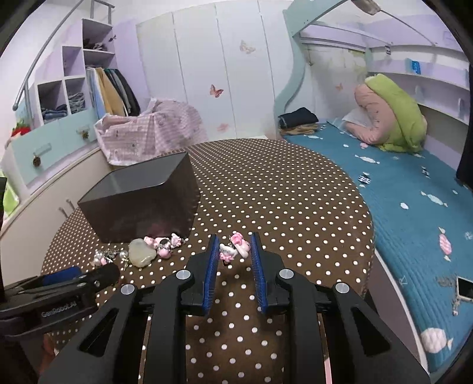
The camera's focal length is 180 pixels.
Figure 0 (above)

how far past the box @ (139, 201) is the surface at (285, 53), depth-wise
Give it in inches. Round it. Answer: That's about 43 in.
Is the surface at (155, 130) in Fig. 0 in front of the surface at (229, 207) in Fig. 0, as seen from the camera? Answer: no
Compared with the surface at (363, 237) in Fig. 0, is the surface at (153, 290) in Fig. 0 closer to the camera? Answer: yes
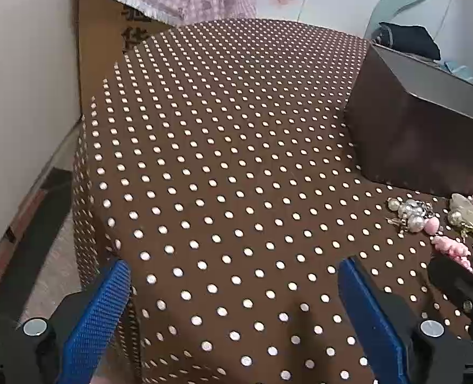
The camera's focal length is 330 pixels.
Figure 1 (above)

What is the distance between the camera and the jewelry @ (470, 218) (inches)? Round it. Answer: About 8 in.
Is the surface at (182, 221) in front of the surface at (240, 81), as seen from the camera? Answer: yes
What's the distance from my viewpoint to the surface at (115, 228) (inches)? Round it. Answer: Its depth is about 6 in.
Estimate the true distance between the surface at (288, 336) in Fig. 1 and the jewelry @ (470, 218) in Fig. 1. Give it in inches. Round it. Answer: They're about 7 in apart.
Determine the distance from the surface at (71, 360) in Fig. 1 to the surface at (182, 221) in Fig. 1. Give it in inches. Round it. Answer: Looks like 4 in.
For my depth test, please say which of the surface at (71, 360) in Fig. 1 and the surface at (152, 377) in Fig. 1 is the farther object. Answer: That would be the surface at (152, 377) in Fig. 1.
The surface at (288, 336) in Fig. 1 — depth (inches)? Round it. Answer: It's roughly 5 in from the lens.
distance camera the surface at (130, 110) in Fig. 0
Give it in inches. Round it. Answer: It's roughly 50 in from the lens.
